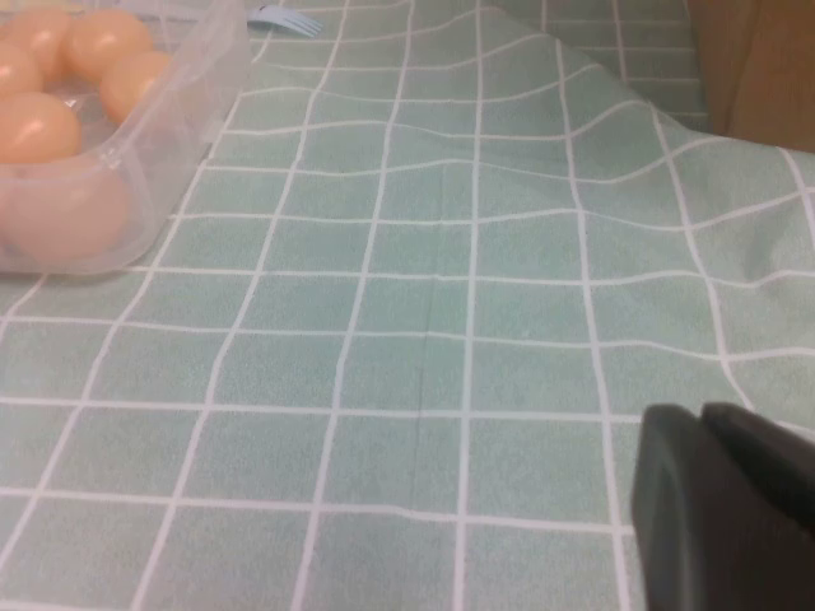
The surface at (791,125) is 2.1 centimeters above the table.
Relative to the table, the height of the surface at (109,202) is 3.9 centimeters.
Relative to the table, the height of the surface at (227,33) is 4.1 centimeters.
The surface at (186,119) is 3.3 centimeters above the table.
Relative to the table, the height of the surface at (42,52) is 3.4 centimeters.
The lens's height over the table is 21.6 centimeters.
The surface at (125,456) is 0.0 centimeters above the table.
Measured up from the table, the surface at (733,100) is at 2.5 centimeters.
